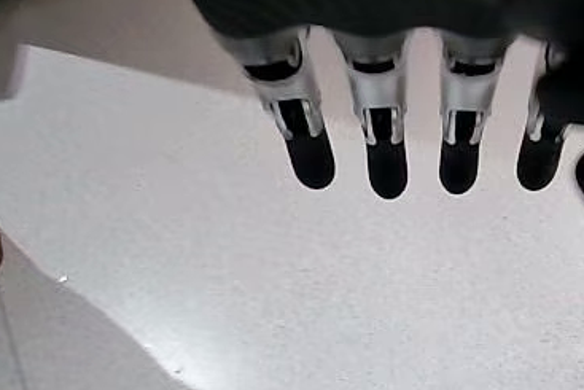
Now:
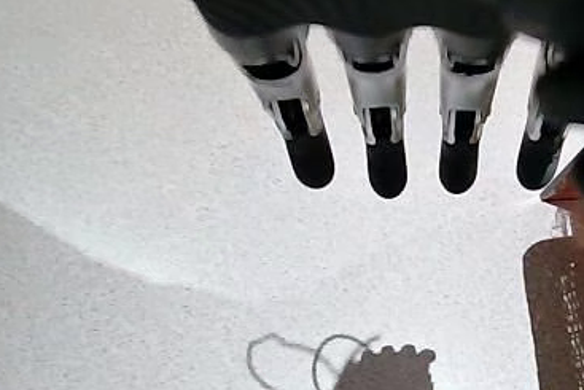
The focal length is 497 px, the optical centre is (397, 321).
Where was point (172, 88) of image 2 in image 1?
[268, 215]
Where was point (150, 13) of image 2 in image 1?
[258, 149]
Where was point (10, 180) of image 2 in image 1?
[113, 286]
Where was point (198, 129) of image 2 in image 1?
[285, 254]
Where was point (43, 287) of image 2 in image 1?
[123, 389]
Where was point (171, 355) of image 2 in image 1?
out of view
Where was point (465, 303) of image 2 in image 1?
out of view
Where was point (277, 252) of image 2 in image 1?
[342, 377]
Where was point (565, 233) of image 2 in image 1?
out of view
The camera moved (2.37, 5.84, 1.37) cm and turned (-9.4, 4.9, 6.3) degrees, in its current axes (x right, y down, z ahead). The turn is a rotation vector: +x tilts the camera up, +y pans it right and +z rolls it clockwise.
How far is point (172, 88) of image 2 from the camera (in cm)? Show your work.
In image 1: (268, 215)
Lens distortion: small
Corrected for the turn = (268, 215) rotated by (9.4, -4.9, -6.3) degrees = (197, 140)
Disparity in y = 140 − 88 = 52 px
Pixels from centre = 140 − 321 = -181 px
Depth = (focal length × move down − pixels from centre × move ahead) ÷ disparity = (497 × 5.84 − (-181) × 1.37) ÷ 52 = (2902.48 − (-247.97)) ÷ 52 = 3150.45 ÷ 52 = 60.6 cm
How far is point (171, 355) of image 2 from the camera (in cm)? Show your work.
In image 1: out of view, so can't triangulate
Depth by eye ≈ 52.5 cm
